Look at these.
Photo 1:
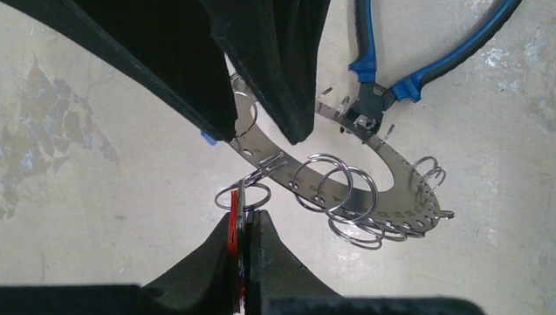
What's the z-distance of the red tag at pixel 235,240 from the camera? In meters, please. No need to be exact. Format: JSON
{"estimate_m": 0.11}

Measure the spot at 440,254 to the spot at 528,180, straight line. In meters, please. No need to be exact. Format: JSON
{"estimate_m": 0.08}

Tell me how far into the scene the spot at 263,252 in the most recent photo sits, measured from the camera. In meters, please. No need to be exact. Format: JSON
{"estimate_m": 0.10}

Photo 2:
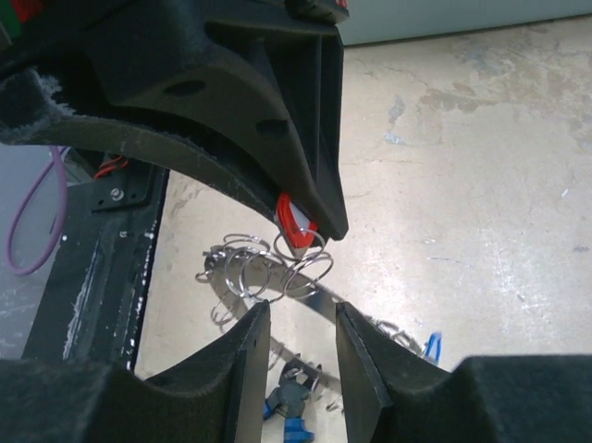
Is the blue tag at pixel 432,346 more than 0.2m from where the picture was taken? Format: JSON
{"estimate": true}

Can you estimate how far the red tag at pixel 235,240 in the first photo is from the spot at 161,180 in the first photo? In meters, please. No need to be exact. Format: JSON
{"estimate_m": 0.24}

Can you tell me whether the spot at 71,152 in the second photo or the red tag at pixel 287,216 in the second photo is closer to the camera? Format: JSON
{"estimate": "red tag at pixel 287,216 in the second photo"}

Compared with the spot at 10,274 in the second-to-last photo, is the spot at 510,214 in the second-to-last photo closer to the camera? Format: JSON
{"estimate": true}

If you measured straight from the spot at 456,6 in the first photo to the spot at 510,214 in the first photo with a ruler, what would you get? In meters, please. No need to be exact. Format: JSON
{"estimate_m": 0.16}

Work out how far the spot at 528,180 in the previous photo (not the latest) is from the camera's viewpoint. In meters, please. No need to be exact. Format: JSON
{"estimate_m": 0.28}

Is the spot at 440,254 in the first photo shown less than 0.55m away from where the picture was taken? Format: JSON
{"estimate": true}

